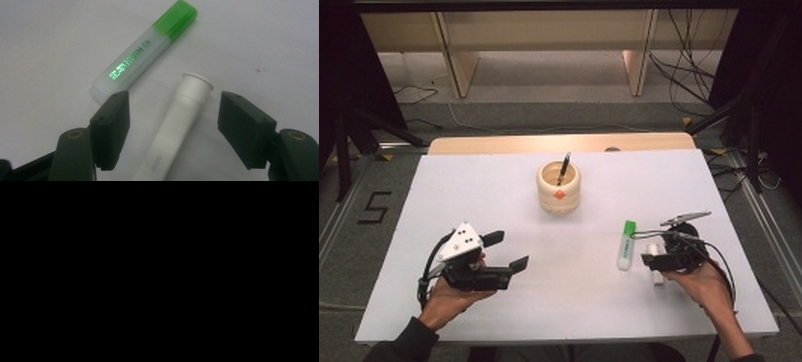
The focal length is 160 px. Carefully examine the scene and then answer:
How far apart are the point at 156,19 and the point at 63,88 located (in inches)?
4.44

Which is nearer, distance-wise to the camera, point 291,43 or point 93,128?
point 93,128

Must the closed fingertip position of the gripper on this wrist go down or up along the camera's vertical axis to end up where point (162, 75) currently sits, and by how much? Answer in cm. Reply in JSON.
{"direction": "up", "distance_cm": 2.0}

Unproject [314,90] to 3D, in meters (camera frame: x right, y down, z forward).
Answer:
(0.125, 0.000, 0.131)

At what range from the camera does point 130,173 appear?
128mm

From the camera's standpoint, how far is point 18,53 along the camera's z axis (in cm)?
17.0

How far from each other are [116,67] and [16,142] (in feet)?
0.363

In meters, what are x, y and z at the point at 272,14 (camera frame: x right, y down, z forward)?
(0.108, -0.072, 0.155)

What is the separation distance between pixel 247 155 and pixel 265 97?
0.081 meters

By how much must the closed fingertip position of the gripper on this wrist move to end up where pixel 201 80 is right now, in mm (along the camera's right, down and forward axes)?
(22, -13, 6)

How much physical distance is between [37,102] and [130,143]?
3.85 inches

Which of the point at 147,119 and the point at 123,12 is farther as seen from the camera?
the point at 123,12

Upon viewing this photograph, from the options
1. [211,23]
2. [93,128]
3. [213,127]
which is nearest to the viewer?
[93,128]

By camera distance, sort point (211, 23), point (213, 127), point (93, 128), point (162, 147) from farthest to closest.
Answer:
point (211, 23) > point (213, 127) > point (162, 147) > point (93, 128)

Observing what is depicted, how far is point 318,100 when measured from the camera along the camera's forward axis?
0.423ft

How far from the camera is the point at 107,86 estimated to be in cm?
13.4

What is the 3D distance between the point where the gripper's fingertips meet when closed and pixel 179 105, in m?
0.008

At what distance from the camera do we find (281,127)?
126 mm

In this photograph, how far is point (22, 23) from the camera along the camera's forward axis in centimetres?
18.0

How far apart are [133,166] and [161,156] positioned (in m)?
0.034

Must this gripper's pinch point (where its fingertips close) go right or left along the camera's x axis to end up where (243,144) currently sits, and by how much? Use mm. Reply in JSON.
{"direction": "right", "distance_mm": 30}

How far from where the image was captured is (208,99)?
13.8cm

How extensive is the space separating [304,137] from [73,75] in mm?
170

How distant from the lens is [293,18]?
5.95 inches

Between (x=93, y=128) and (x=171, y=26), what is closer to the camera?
(x=93, y=128)

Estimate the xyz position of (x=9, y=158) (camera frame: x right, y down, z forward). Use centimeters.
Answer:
(-12.9, 5.8, 14.0)

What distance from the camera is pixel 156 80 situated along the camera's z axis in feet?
0.482
